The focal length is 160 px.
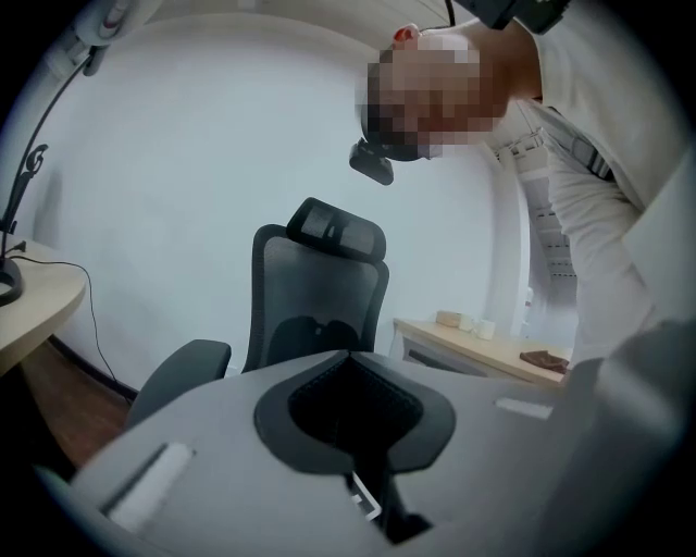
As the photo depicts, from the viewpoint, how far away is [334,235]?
540 mm

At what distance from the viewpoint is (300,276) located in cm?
51.6

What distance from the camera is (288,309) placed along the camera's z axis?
0.495m

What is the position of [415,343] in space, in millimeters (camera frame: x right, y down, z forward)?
(317, 317, 719)

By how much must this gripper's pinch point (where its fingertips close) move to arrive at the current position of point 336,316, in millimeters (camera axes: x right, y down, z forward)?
(-53, 85, 456)

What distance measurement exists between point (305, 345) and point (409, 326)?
507 millimetres

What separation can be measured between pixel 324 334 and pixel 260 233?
393 mm

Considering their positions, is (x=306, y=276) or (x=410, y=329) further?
(x=410, y=329)

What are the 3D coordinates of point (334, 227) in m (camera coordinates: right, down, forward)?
(-0.050, -0.164, 0.537)

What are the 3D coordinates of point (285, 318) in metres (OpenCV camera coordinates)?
(-0.200, 0.130, 0.487)

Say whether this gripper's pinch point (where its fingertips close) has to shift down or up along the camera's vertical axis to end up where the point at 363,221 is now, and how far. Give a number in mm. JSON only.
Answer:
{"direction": "up", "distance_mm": 253}

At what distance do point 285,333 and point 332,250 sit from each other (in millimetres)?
310

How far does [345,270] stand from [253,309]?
324mm

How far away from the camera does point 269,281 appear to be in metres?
0.475

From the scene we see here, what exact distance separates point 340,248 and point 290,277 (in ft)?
0.634

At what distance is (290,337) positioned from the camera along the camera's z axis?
0.486 meters

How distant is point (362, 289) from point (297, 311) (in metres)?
0.246

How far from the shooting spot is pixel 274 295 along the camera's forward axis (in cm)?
47.9

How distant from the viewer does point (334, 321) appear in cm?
56.3

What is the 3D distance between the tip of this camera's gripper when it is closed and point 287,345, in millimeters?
451

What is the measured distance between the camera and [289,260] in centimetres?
50.1

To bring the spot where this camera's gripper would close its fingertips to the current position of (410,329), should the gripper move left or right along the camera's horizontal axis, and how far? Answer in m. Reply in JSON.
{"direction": "right", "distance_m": 0.289}

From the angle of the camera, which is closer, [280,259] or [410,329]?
[280,259]

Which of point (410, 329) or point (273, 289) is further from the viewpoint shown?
point (410, 329)

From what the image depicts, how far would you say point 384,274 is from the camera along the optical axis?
2.081ft
